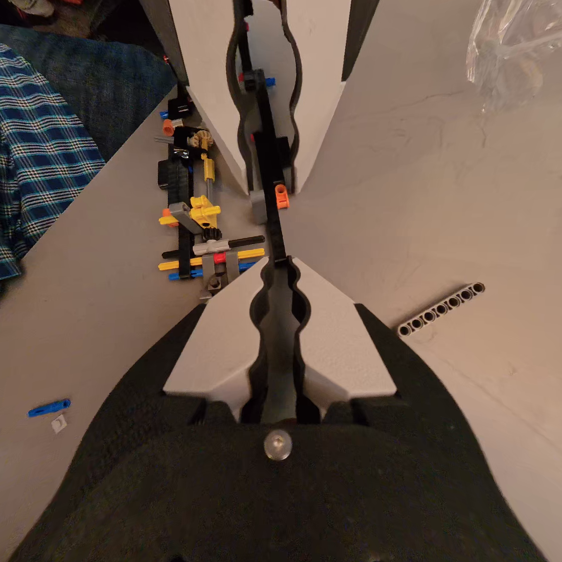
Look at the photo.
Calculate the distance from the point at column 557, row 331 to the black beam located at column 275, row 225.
About 172 millimetres apart.

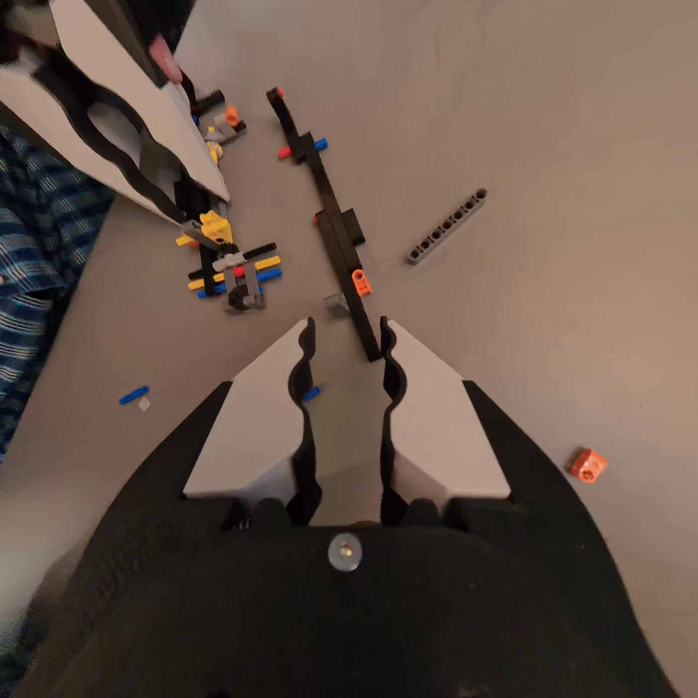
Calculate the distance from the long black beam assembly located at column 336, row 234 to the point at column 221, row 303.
About 94 millimetres apart.

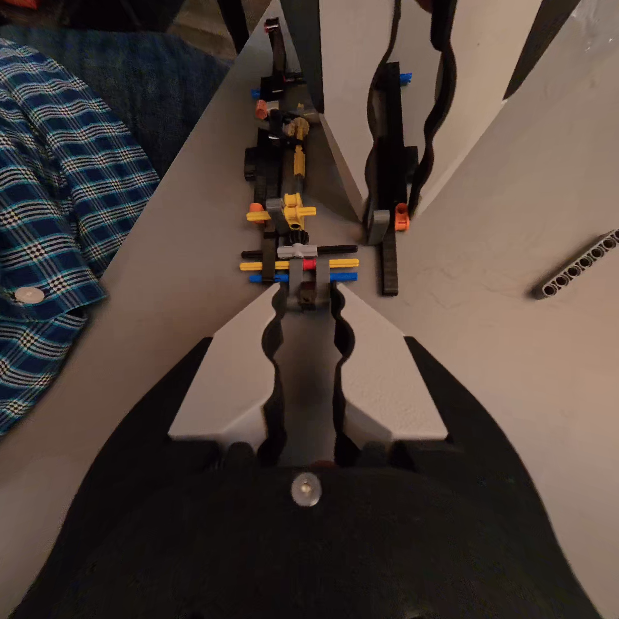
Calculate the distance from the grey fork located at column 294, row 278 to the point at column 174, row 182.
About 117 millimetres apart.

